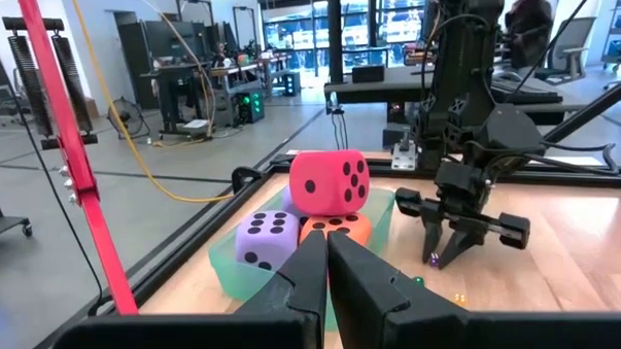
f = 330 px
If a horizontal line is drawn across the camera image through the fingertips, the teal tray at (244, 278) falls below it.
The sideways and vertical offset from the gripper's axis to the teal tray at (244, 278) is 6.9 centimeters to the left and 18.1 centimeters down.
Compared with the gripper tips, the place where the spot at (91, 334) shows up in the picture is lower.
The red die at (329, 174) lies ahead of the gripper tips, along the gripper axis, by 28.1 centimeters.
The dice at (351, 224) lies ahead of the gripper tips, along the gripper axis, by 26.9 centimeters.
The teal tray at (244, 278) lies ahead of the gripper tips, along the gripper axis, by 23.0 centimeters.
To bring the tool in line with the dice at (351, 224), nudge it right.
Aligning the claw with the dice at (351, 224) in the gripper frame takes 5.9 centimeters to the right and 13.1 centimeters down.
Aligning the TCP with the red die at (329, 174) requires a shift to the right.
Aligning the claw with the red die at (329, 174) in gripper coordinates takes 3.0 centimeters to the right and 7.0 centimeters down.
